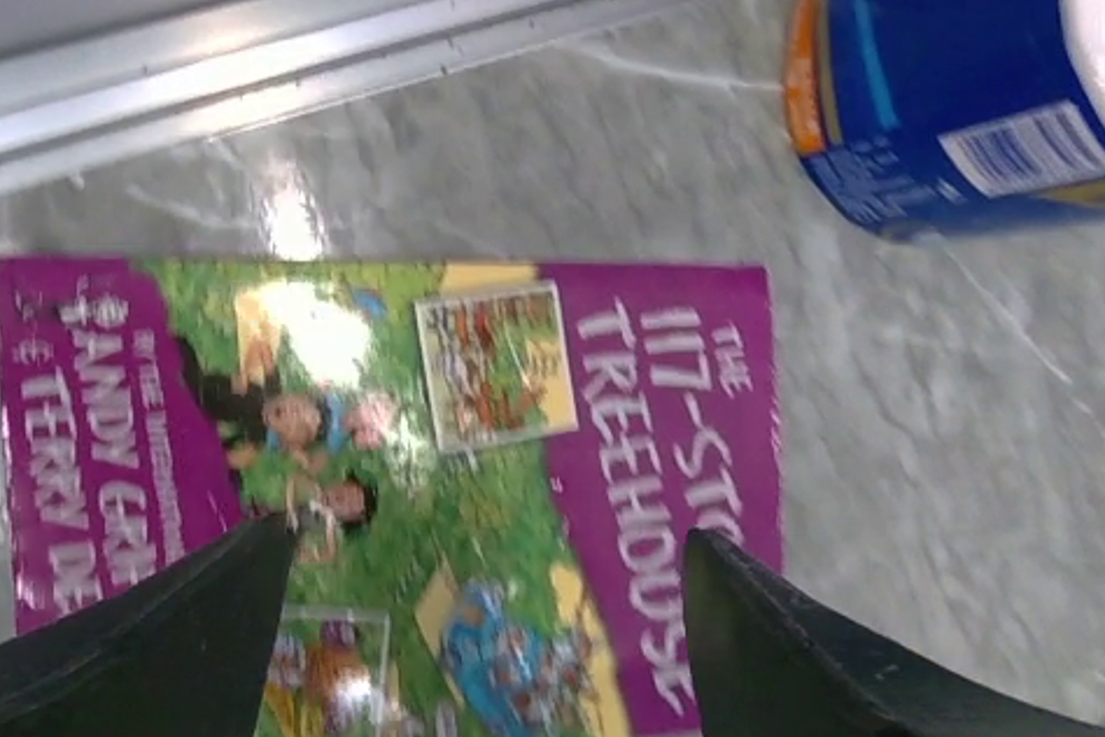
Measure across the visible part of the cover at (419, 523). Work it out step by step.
Physical size ≈ 19.6 cm
Opposite edges: (12, 519), (779, 528)
Size in the image = √((779 − 12)² + (528 − 519)²) = 767 px
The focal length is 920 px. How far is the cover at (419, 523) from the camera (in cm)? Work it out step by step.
Distance from the camera = focal length × physical size / size in the image = 920 × 19.6 / 767 = 23.5 cm
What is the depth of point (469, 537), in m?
0.234
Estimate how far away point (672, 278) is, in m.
0.250
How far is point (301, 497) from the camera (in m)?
0.221
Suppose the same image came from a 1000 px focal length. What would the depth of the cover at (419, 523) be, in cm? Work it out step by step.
Distance from the camera = focal length × physical size / size in the image = 1000 × 19.6 / 767 = 25.6 cm
